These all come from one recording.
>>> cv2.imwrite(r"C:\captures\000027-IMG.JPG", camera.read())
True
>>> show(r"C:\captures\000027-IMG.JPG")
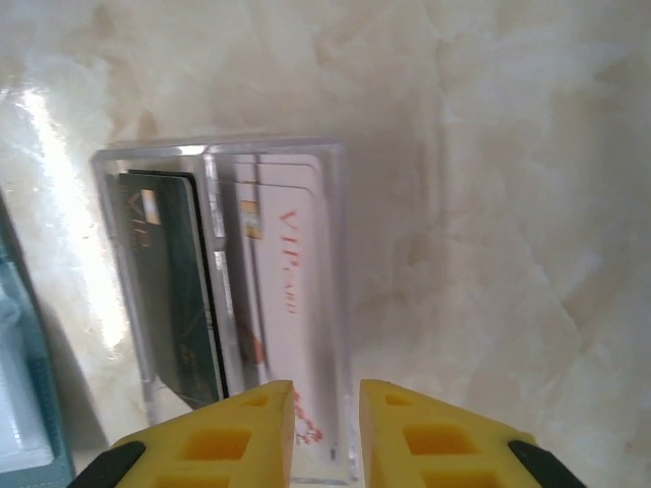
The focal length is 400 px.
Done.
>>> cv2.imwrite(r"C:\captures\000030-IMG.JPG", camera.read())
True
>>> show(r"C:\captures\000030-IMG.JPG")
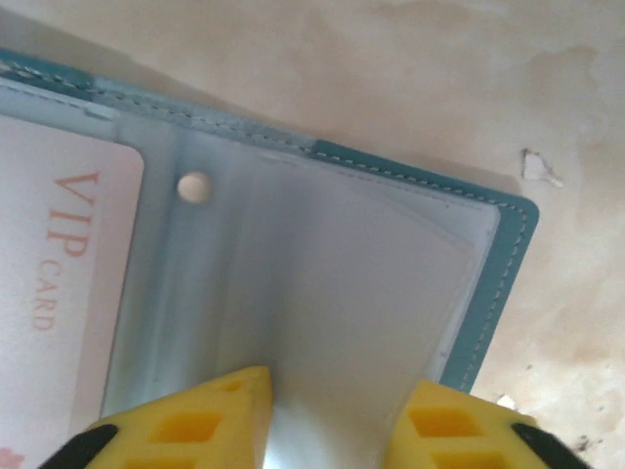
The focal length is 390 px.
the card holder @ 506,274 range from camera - 0.10 meters
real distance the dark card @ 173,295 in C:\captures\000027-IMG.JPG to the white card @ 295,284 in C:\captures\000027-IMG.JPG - 0.04 meters
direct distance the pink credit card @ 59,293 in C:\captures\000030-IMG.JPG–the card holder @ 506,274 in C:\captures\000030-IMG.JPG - 0.11 meters
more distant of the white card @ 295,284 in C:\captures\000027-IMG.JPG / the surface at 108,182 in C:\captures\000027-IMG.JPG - The surface at 108,182 in C:\captures\000027-IMG.JPG
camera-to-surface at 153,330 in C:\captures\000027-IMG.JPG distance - 0.14 meters
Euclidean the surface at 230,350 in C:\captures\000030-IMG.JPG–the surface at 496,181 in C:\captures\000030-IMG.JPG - 0.08 meters
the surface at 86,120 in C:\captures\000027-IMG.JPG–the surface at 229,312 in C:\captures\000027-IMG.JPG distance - 0.09 meters
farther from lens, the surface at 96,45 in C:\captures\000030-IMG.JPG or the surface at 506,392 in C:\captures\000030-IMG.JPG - The surface at 506,392 in C:\captures\000030-IMG.JPG
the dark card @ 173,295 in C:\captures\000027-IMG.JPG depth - 0.13 meters
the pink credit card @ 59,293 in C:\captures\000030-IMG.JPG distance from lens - 0.08 meters
